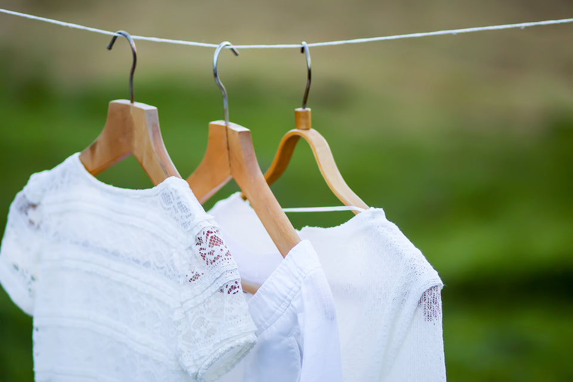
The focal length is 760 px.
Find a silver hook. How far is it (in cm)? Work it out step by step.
Location: (217, 76)
Edges: (221, 42), (225, 125)
Apparent size = sqrt((225 - 221)^2 + (125 - 42)^2) = 83 px
True size: about 8.0 cm
Depth = focal length * true size / apparent size = 760 * 8.0 / 83 = 73.3 cm
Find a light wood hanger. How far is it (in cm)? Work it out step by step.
Location: (244, 172)
Edges: (215, 50), (283, 256)
Apparent size = sqrt((283 - 215)^2 + (256 - 50)^2) = 217 px
True size: about 20.9 cm
Depth = focal length * true size / apparent size = 760 * 20.9 / 217 = 73.2 cm
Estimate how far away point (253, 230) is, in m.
0.899
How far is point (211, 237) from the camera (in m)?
0.667
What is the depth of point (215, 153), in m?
0.757
